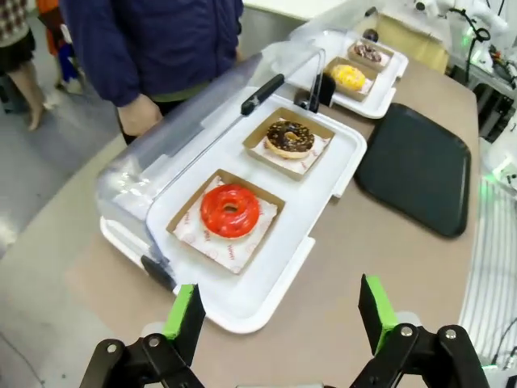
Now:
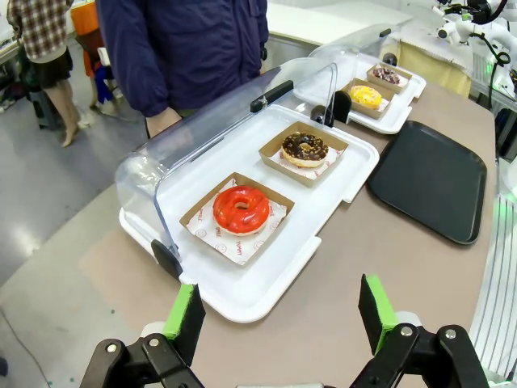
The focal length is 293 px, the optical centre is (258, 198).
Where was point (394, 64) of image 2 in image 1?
[375, 40]
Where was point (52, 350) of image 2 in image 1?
[40, 347]
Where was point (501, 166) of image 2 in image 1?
[481, 147]
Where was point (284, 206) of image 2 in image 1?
[274, 205]
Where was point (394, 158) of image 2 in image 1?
[381, 145]
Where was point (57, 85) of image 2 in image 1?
[21, 67]
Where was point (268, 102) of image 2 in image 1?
[260, 102]
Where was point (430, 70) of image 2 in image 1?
[406, 42]
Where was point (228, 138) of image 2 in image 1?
[208, 128]
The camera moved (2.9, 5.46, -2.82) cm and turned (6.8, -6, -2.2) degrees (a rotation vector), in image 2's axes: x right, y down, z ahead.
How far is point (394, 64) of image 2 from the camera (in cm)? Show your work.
Match in image 1: (375, 40)
Lens distortion: too large to triangulate
Estimated depth ~ 91.4 cm
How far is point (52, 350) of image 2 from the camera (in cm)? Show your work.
Match in image 1: (40, 347)
Lens distortion: too large to triangulate
Estimated depth ~ 101.1 cm
